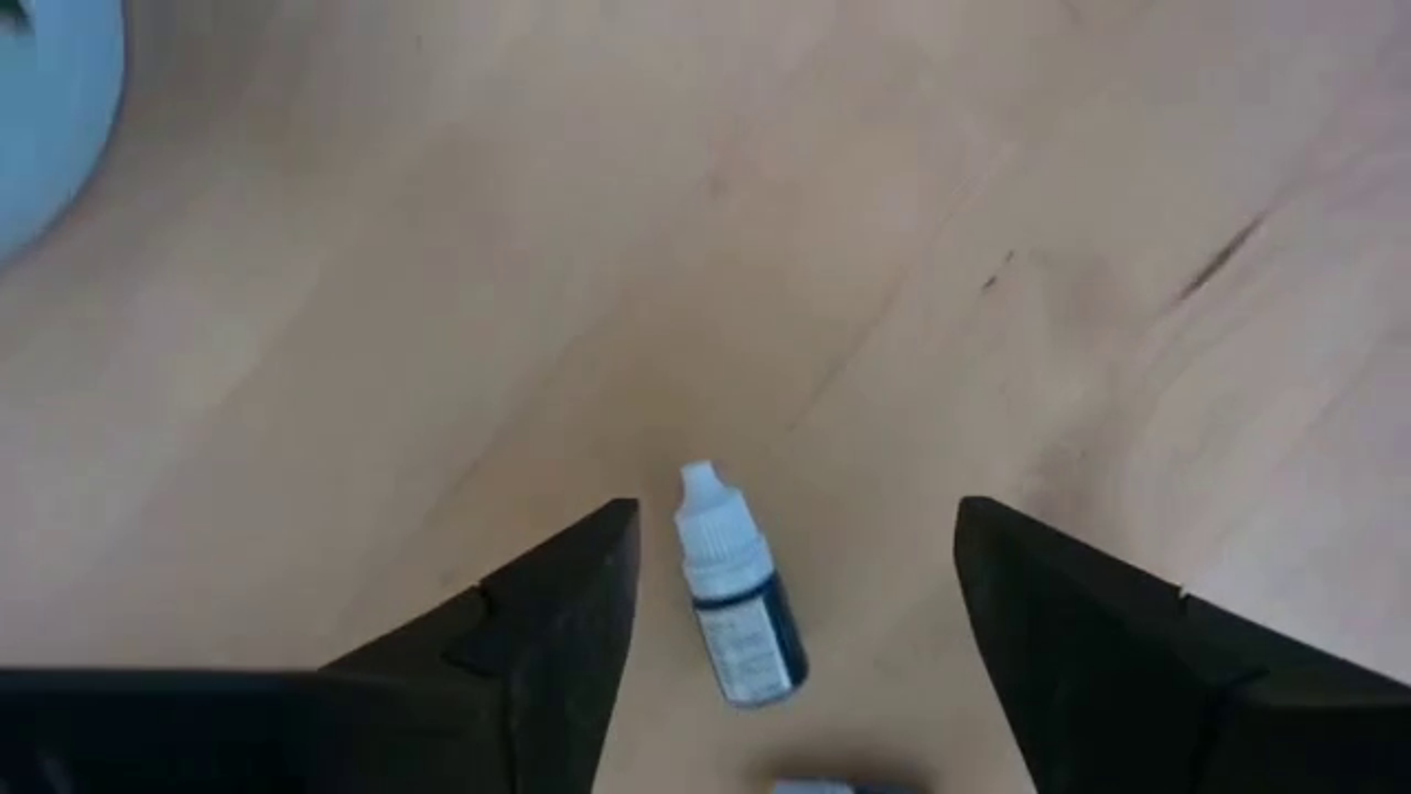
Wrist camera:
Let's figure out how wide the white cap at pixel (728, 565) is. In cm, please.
The span of the white cap at pixel (728, 565) from edge to edge is 1.5 cm.
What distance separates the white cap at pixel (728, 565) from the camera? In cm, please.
The distance from the camera to the white cap at pixel (728, 565) comes out to 14.2 cm.
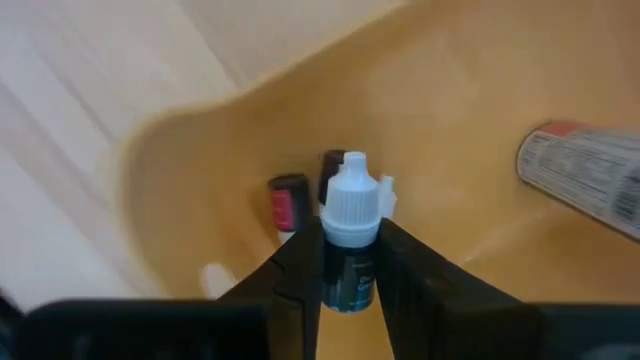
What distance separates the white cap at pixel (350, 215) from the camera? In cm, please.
The distance from the camera to the white cap at pixel (350, 215) comes out to 9.1 cm.
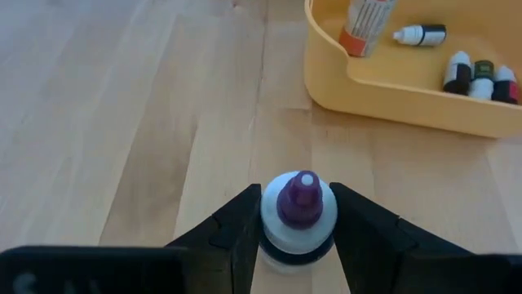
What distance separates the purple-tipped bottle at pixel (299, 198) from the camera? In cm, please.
The distance from the camera to the purple-tipped bottle at pixel (299, 198) comes out to 8.2 cm.
